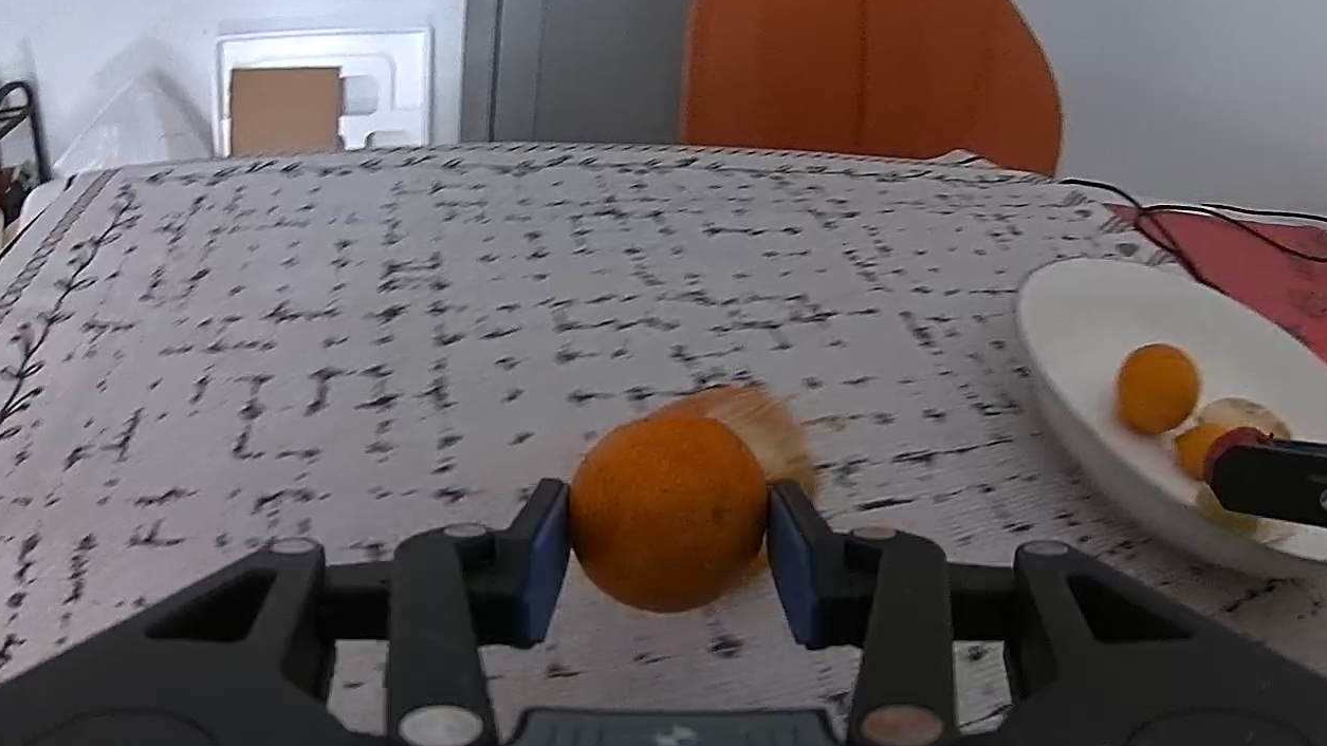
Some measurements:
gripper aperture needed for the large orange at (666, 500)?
3 centimetres
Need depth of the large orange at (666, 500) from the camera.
12 centimetres
